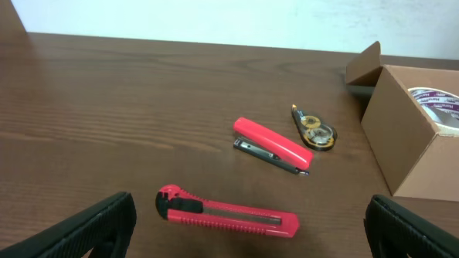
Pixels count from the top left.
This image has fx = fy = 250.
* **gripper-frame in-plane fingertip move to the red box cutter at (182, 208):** 6.5 centimetres to the left, 11.5 centimetres down
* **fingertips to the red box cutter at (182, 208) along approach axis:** 11.2 centimetres
